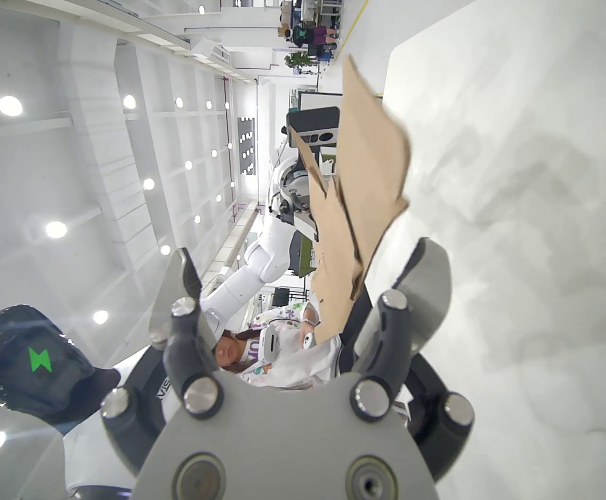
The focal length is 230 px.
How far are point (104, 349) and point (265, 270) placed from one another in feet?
17.522

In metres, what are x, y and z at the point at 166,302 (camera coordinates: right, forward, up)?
(-0.053, 0.091, -0.028)

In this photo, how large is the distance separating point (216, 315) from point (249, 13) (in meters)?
6.568

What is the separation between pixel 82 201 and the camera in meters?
3.767

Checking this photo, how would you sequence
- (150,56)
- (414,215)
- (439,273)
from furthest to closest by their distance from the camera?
1. (150,56)
2. (414,215)
3. (439,273)

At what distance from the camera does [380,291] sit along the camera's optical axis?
1.802ft

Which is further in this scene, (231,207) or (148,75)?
(231,207)

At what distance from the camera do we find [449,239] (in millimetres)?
299

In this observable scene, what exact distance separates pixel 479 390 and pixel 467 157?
27.3cm

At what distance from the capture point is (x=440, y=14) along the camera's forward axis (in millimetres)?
1232

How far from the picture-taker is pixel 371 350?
0.072 m

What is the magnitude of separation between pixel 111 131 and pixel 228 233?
13.238 ft

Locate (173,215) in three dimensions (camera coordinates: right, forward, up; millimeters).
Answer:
(-2985, 5478, 480)

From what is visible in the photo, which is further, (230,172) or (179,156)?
(230,172)

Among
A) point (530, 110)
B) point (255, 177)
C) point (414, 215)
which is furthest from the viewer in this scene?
point (255, 177)

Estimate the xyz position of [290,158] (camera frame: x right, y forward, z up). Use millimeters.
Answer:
(-8, 378, 129)

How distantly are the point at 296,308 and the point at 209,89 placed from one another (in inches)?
285.06

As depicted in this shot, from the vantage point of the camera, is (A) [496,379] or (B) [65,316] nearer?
(A) [496,379]

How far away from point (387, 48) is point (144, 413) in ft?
9.449

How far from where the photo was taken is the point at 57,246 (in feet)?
11.324

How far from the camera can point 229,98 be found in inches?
264.38

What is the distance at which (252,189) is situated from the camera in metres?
7.353

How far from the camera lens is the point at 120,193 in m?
4.288
